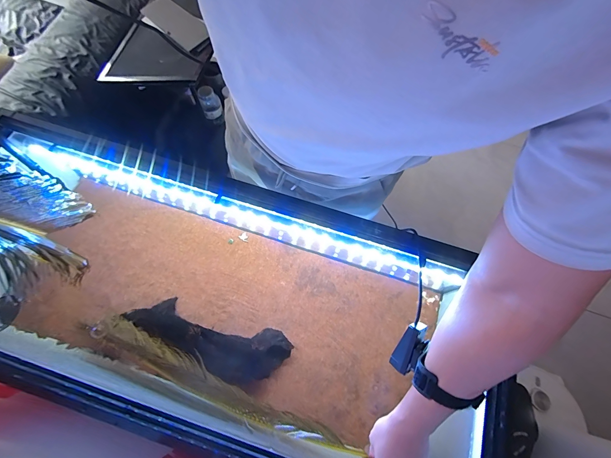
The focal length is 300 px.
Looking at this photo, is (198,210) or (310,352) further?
(310,352)

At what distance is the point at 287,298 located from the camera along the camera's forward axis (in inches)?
29.13

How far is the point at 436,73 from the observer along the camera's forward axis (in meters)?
0.172

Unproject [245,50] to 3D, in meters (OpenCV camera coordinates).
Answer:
(-0.053, -0.157, 0.260)

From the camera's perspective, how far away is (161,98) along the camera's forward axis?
1.157 metres

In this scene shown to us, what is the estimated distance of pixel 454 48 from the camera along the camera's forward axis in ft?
0.517

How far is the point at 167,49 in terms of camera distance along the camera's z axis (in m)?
0.919

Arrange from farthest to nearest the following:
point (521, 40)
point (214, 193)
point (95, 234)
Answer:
point (95, 234) > point (214, 193) > point (521, 40)

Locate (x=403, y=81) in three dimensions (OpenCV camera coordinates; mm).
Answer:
(62, -93, 186)

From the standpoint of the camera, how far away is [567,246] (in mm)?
214

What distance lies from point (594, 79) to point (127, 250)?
0.827 m

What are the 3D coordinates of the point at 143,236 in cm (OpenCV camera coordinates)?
(-40.3, 1.9, 73.3)

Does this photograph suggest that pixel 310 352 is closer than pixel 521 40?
No

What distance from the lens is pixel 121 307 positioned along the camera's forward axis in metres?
0.668

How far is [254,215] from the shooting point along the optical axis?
574mm

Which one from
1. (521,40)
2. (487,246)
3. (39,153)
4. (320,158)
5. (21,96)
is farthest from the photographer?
(21,96)

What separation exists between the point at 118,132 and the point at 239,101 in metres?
0.933

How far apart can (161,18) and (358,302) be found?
115.8 centimetres

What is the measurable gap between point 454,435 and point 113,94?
1352 mm

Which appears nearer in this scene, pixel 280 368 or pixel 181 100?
pixel 280 368

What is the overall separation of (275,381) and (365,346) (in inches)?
8.77

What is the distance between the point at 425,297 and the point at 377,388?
0.805 feet

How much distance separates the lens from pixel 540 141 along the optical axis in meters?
0.202
